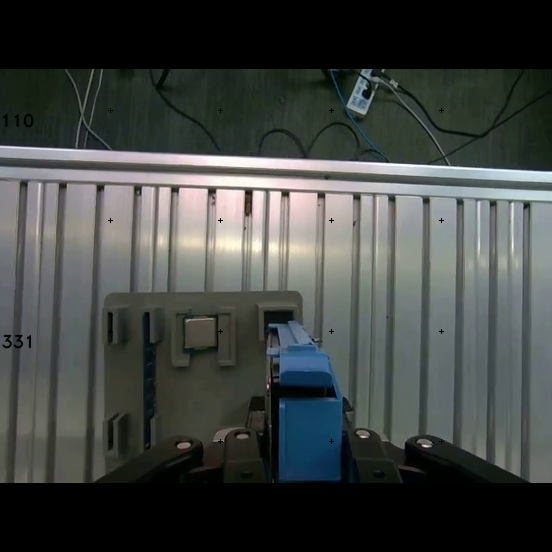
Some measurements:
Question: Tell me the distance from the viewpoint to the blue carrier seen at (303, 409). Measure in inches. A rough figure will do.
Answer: 4 inches

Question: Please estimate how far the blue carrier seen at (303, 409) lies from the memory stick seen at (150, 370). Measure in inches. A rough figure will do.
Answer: 11 inches

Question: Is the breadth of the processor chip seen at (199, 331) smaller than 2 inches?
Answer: yes

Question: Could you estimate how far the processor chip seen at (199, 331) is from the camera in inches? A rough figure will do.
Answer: 14 inches

